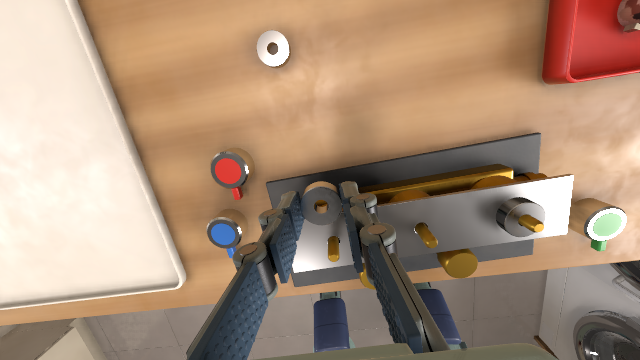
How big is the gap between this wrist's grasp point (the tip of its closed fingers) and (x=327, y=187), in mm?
20

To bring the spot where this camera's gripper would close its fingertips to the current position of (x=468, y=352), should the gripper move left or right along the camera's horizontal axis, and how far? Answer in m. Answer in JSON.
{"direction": "right", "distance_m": 0.023}

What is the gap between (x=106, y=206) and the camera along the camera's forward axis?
300 mm

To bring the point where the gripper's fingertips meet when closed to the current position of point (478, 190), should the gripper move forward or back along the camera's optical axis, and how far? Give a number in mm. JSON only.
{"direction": "forward", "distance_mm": 36}

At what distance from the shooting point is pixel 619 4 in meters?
0.218

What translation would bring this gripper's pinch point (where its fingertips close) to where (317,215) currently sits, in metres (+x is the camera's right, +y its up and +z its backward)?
(-0.002, -0.004, -0.014)

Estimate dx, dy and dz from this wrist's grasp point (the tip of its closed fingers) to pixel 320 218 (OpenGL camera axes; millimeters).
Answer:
(0, -6, -14)

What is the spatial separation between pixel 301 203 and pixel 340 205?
0.029m

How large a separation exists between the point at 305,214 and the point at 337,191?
0.030 m

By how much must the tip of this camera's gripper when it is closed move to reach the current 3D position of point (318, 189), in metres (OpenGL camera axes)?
(-0.002, 0.016, -0.007)

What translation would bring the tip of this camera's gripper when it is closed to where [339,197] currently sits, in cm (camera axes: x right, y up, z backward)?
(1.4, 1.0, -0.9)

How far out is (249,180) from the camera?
0.286 m

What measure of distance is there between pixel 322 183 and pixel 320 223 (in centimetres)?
3.1

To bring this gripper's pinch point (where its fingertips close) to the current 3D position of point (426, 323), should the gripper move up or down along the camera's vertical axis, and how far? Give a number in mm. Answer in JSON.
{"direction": "down", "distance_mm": 18}

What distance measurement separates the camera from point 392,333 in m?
0.081

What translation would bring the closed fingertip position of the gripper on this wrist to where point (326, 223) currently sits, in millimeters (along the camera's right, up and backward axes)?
(5, -10, -16)

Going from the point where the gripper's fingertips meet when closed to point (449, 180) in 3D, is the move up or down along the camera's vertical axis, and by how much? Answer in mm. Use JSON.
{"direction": "up", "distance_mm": 23}

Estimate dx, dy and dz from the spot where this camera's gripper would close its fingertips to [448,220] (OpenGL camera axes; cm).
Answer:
(11.4, -1.3, -4.5)

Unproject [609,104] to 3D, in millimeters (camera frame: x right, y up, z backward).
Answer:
(296, 77, -247)

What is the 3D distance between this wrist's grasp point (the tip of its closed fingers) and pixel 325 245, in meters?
0.070
